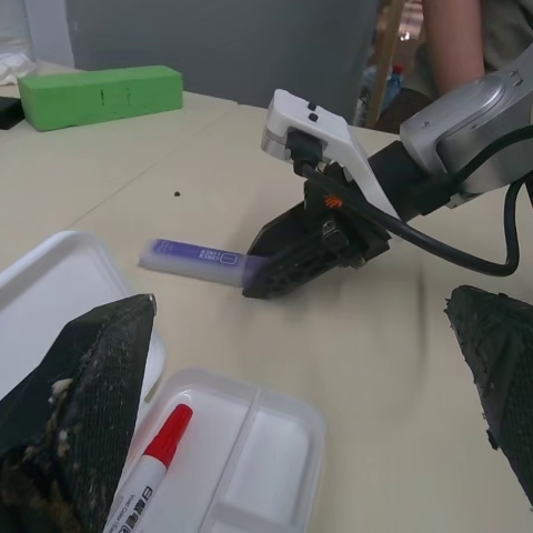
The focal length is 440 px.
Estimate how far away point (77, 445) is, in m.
0.062
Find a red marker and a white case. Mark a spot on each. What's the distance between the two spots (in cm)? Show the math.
Red marker: pixel (133, 496), depth: about 19.0 cm
White case: pixel (242, 474), depth: about 20.8 cm
Difference across the image: about 4.6 cm
Depth difference = 20.8 - 19.0 = 1.8 cm
Distance = sqrt(difference across the image^2 + depth difference^2) = sqrt(4.6^2 + 1.8^2) = 4.9 cm
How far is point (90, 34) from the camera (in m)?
0.870
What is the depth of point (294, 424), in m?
0.231
